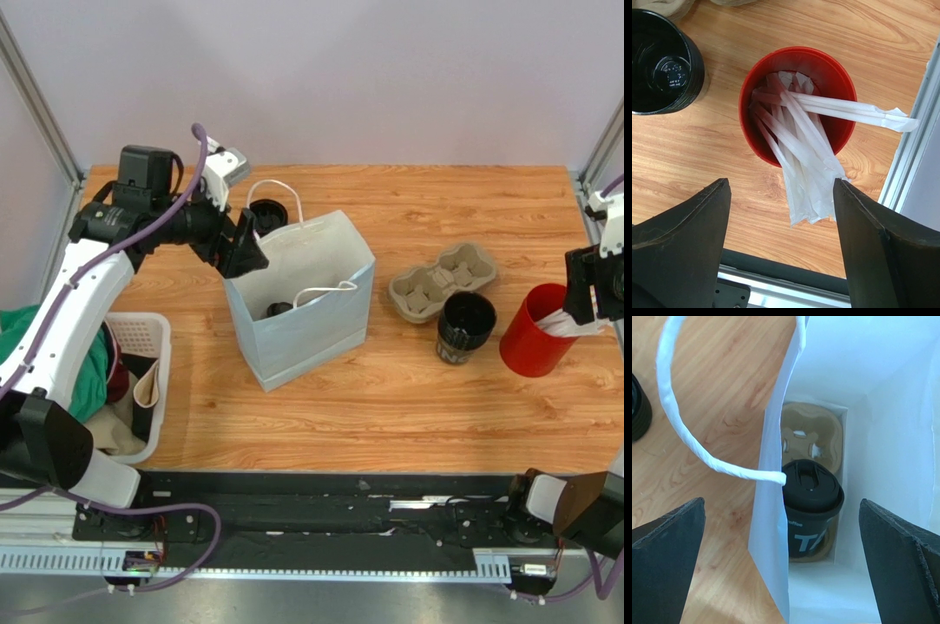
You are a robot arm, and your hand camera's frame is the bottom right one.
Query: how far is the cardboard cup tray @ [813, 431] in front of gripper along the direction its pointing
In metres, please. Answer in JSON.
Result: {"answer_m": 0.238}
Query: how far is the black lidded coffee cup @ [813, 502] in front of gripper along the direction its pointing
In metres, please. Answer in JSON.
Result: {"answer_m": 0.083}
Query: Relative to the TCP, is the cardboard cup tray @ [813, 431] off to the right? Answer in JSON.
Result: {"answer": true}
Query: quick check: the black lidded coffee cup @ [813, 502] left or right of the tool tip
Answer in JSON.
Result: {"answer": "right"}
